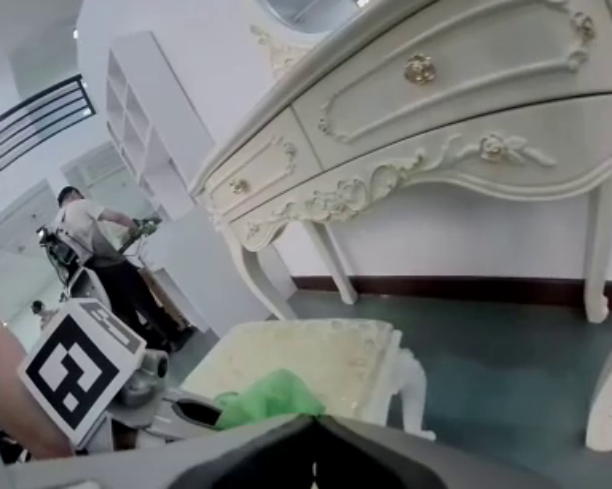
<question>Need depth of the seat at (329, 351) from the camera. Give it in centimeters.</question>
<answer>I'd estimate 27.5cm.</answer>
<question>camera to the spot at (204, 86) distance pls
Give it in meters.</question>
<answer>The depth is 1.115m.</answer>
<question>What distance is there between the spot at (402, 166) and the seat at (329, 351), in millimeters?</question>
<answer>Somewhere around 255mm.</answer>
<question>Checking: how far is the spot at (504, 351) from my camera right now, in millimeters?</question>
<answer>I'd say 524mm.</answer>
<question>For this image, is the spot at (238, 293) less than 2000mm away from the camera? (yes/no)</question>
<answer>Yes</answer>
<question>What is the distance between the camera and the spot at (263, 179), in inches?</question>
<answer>I'd estimate 19.5in.</answer>
